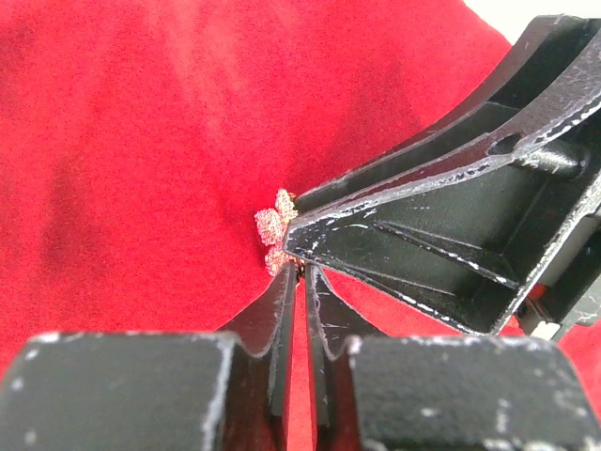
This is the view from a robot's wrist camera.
Is the small sparkly brooch at pixel (273,228) nearer than 10 centimeters to the camera or not? Format: JSON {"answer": false}
Is the red cloth at pixel (141,141) nearer than 11 centimeters to the camera or not? Format: JSON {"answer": false}
Is the point at (84,167) nearer than 10 centimeters to the camera or not? Format: JSON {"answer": false}
Is the point at (103,202) nearer than 9 centimeters to the camera or not? Format: JSON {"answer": false}
Is the point at (300,382) nearer than 8.5 centimeters to the camera or not? Format: JSON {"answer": false}
